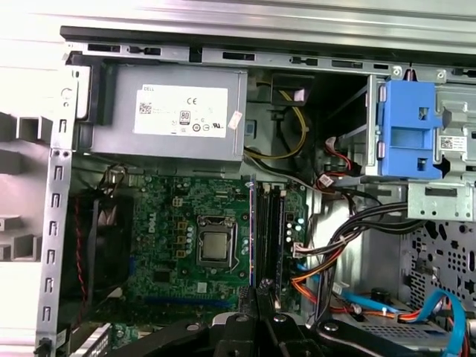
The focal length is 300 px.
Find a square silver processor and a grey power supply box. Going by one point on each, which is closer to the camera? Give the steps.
Square silver processor: pixel (213, 249), depth ≈ 38.1 cm
Grey power supply box: pixel (177, 113), depth ≈ 25.1 cm
Depths: 25.1 < 38.1
Closer: grey power supply box
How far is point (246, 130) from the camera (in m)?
0.407
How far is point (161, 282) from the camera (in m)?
0.382
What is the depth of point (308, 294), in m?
0.352
